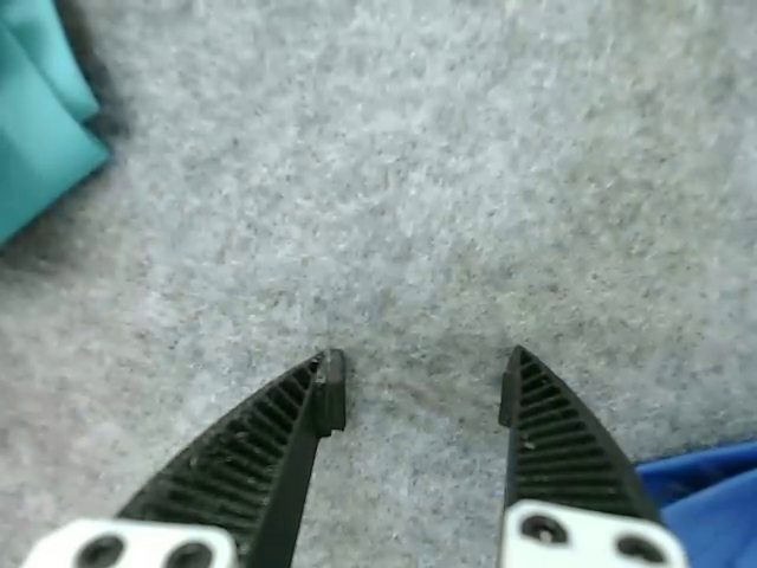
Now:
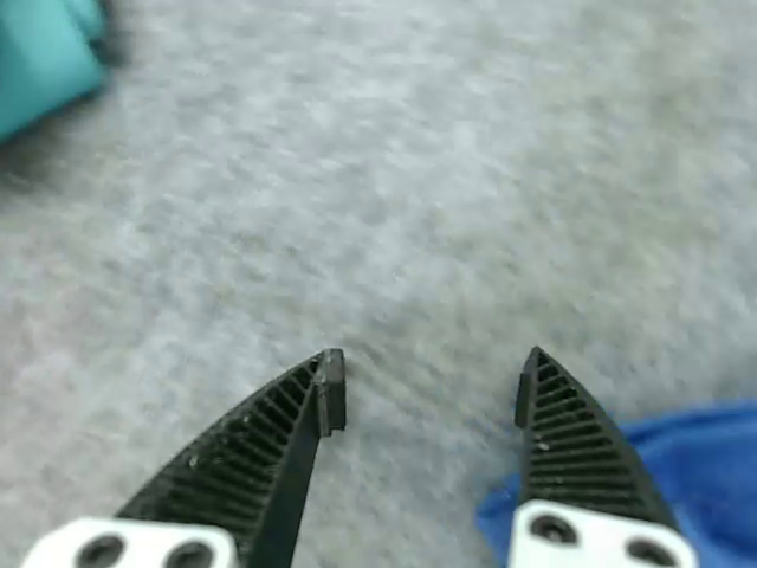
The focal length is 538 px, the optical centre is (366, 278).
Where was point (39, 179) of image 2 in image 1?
[61, 260]
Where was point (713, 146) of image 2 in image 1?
out of view
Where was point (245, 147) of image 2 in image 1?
[260, 202]
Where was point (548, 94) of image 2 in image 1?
[588, 102]
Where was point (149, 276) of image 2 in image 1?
[181, 342]
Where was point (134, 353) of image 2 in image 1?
[175, 416]
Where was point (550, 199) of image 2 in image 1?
[597, 218]
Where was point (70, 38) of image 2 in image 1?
[63, 125]
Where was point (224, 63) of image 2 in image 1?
[228, 116]
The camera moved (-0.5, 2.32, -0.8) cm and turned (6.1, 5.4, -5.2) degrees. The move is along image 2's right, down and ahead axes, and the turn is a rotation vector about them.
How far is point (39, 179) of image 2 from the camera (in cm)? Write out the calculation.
Match in image 1: (61, 260)
Lens distortion: small
Corrected for the turn = (61, 260) rotated by (-6.1, -5.4, 5.2) degrees = (-9, 286)
Shift in y = 286 - 179 = 107 px
Pixels from centre = 286 - 278 = 8 px
Depth = (focal length · move down - pixels from centre · move ahead) / shift = (538 · 2.32 - 8 · (-0.8)) / 107 = (1248.16 - (-6.4)) / 107 = 1254.56 / 107 = 11.7 cm
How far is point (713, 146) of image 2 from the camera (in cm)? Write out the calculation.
Match in image 1: out of view, so can't triangulate
Depth by eye ≈ 13.6 cm
